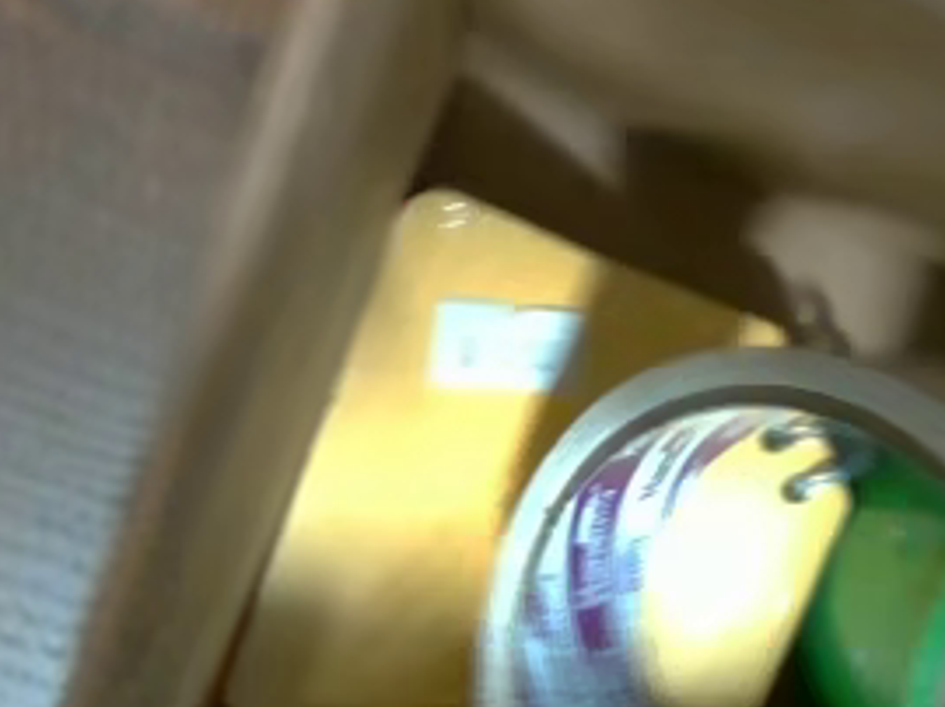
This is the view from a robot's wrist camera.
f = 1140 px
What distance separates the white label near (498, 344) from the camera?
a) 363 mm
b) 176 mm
b) 176 mm
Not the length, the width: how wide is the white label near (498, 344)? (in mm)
13 mm
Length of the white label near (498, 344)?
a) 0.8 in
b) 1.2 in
a) 0.8 in
